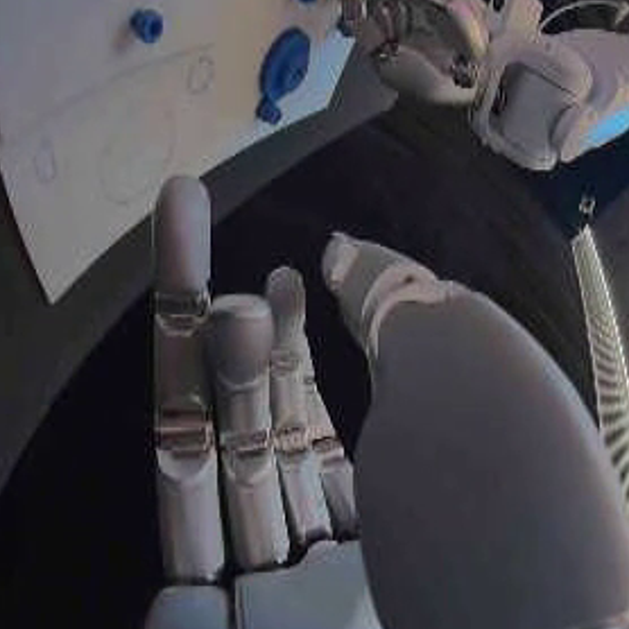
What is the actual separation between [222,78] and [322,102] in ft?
0.749

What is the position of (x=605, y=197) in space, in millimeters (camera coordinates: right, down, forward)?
(2536, -968, 1858)

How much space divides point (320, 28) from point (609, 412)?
1937 mm

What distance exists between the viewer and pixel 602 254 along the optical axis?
68.87 inches

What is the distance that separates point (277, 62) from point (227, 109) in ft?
0.183

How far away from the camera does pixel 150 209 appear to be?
0.248 meters

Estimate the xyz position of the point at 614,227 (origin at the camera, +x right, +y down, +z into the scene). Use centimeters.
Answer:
(249.9, -71.4, 174.3)

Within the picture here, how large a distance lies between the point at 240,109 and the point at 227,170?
68 mm

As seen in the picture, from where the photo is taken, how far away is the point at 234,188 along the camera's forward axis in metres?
0.372

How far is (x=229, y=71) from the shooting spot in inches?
8.90

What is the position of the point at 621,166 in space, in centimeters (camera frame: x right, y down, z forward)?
(259.8, -119.8, 168.6)

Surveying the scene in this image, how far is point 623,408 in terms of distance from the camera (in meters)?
1.045

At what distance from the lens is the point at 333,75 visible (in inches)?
15.02

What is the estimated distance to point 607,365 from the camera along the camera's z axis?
1.281 meters

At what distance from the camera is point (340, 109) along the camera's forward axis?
506 mm

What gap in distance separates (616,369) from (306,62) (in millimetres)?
2064

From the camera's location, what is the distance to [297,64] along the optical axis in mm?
270
